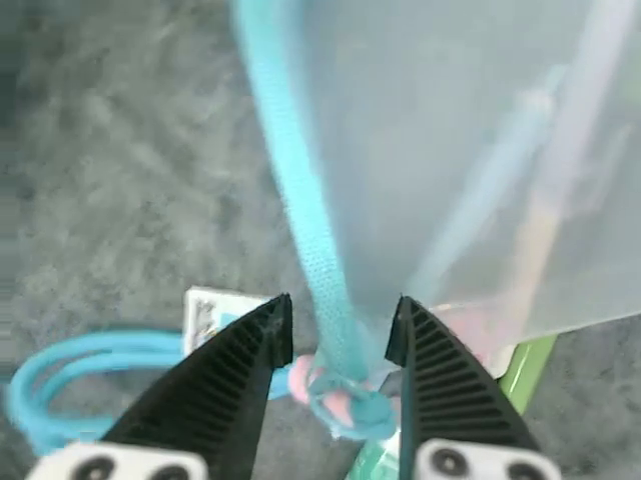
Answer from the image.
### the depth at the pouch located at x=452, y=150 (m)?
I'd estimate 0.143 m.

### From the camera, how far is the spot at pixel x=618, y=346 (m)?
Estimated at 0.170 m.

### What's the distance to the spot at pixel x=105, y=72 from the camera position (m)?
I'd estimate 0.132 m.

### Is the spot at pixel x=344, y=439 more in the foreground than the spot at pixel x=374, y=220?
nope

### Need depth of the spot at pixel x=147, y=79 from the camera. I need it in m.
It's 0.133 m away.

